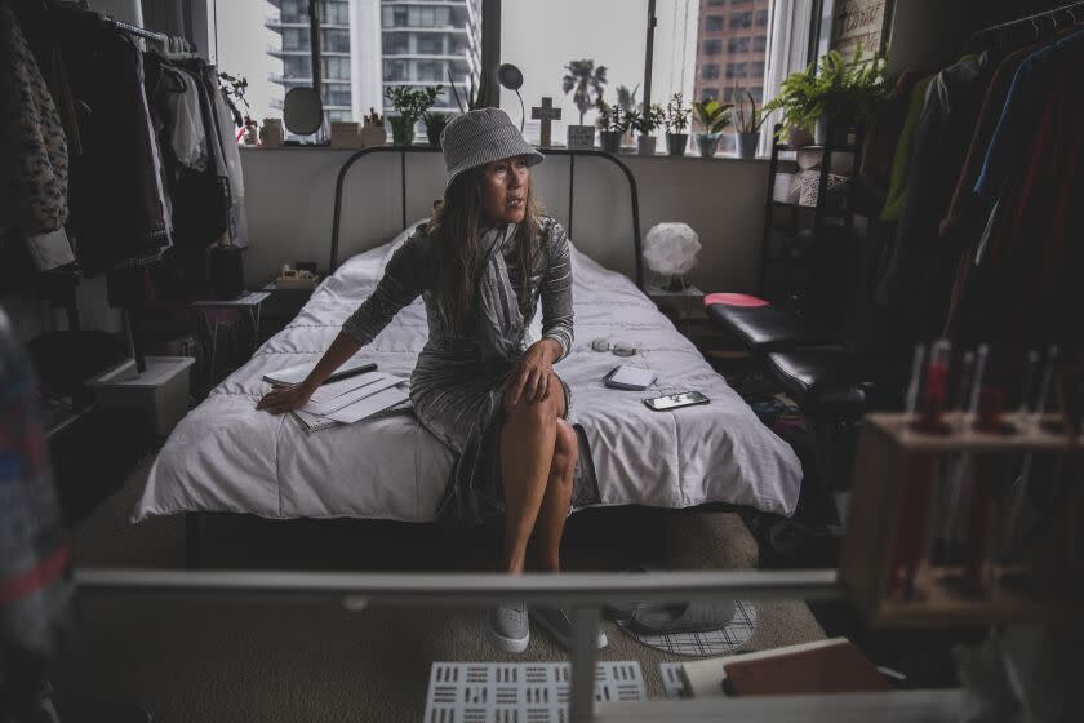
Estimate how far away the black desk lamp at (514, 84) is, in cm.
385.7
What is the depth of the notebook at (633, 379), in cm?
215.2
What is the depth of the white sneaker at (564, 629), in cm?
174.6
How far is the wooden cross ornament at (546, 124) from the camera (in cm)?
395.4
